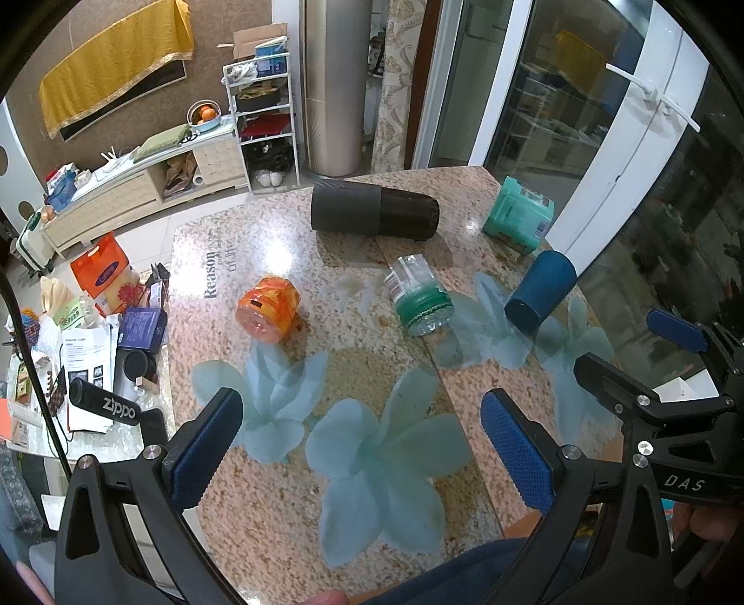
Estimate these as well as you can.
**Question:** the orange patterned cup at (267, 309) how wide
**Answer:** 0.062 meters.

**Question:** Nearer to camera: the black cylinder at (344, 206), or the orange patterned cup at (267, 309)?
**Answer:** The orange patterned cup.

